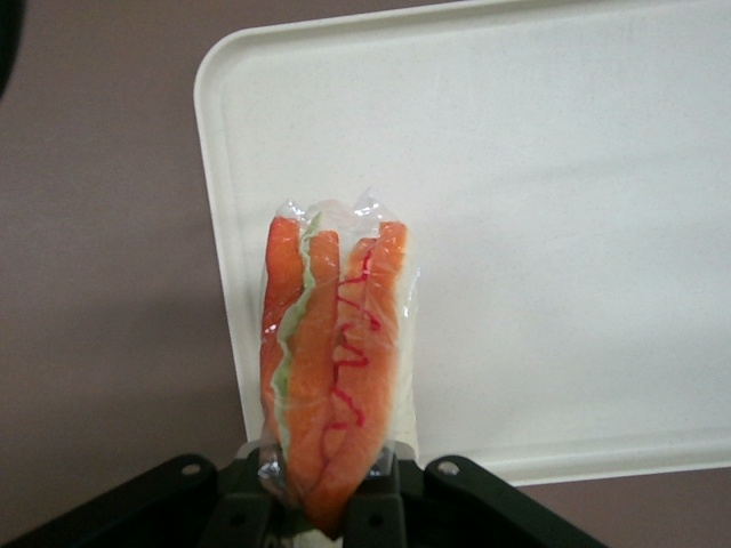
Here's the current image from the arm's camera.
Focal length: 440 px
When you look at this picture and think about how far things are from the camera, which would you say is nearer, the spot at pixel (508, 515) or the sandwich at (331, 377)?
The spot at pixel (508, 515)

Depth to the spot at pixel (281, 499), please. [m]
About 0.102 m

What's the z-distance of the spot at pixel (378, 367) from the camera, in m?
About 0.115 m

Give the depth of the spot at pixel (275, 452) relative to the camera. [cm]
About 11.5 cm

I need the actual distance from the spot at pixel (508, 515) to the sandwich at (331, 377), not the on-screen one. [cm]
About 5.1 cm

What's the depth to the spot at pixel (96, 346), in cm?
About 26.6 cm

